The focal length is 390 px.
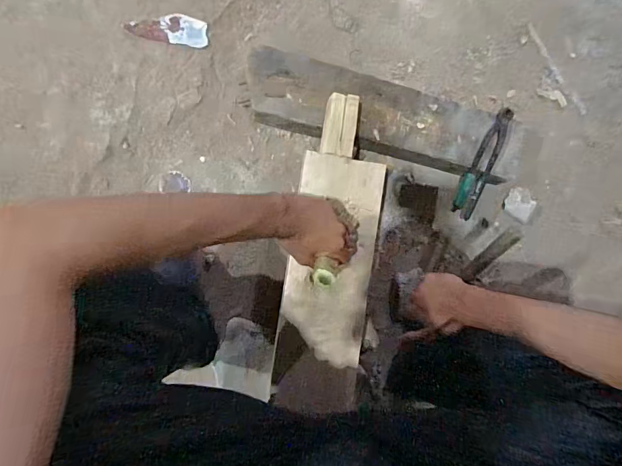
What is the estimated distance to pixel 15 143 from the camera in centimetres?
69.6

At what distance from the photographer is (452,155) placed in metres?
0.719

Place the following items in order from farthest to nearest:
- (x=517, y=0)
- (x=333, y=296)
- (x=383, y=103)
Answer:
(x=517, y=0), (x=383, y=103), (x=333, y=296)

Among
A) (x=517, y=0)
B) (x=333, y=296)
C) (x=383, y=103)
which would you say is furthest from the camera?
(x=517, y=0)

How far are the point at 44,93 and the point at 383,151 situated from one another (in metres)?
0.598

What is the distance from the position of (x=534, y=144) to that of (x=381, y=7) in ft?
1.392

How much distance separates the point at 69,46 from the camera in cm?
71.6

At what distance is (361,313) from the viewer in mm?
645

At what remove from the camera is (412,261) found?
0.782m

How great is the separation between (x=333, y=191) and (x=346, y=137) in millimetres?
91

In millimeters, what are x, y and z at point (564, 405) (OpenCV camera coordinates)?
(270, 184, 404)

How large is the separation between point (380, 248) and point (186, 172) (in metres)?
0.396

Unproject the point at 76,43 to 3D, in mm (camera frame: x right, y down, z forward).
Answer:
(-411, -334, 717)

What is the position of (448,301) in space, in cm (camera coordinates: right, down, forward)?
(19.1, 9.5, 53.4)

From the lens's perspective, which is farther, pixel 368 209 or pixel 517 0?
pixel 517 0

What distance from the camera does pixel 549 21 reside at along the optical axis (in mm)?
838

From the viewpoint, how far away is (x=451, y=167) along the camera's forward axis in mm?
831

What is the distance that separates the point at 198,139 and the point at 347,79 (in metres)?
0.292

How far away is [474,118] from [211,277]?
0.568 metres

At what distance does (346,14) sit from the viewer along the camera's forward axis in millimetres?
777

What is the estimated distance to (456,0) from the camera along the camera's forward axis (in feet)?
2.595

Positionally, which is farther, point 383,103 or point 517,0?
point 517,0
